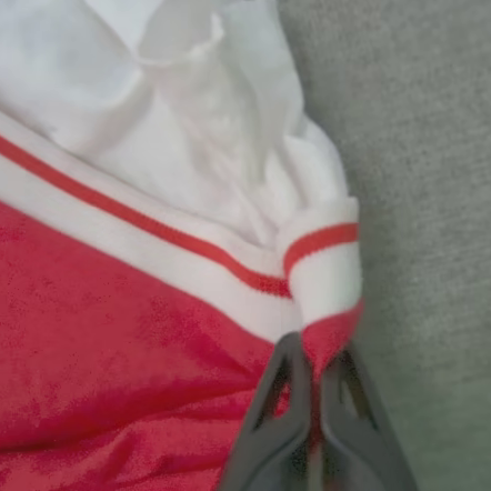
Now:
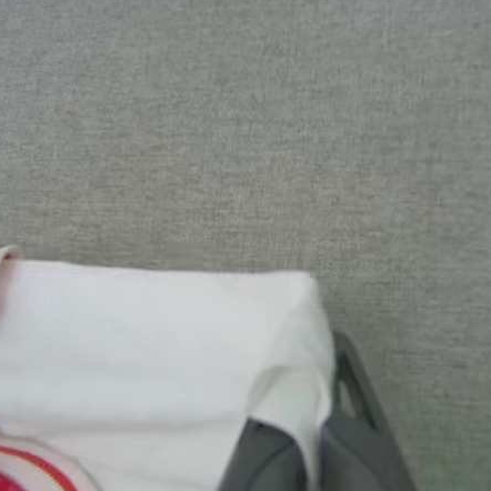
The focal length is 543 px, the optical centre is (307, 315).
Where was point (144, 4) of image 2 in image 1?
out of view
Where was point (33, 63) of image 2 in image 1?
out of view
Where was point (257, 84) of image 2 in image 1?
out of view
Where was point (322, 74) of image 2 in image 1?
out of view
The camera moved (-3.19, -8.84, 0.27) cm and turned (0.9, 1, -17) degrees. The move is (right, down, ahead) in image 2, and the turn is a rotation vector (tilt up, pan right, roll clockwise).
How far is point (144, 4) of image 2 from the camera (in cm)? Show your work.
Same point in image 1: out of view, so can't triangulate
Depth by eye ~ 20.3 cm
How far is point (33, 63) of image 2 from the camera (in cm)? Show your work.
Same point in image 1: out of view, so can't triangulate
Depth by eye ~ 20.5 cm
